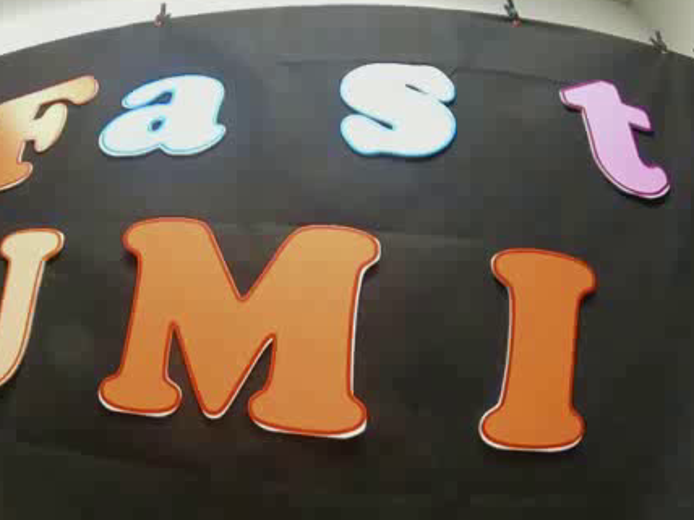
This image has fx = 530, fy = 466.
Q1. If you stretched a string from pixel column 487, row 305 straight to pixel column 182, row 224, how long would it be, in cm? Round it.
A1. about 46 centimeters

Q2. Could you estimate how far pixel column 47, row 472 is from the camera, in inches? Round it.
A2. about 23 inches

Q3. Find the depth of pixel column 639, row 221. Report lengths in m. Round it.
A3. about 0.75 meters

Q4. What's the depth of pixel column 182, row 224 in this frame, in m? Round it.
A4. about 0.75 meters

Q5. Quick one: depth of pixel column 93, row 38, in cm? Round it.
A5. about 104 centimeters

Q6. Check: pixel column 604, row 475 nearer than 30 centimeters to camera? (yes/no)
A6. no

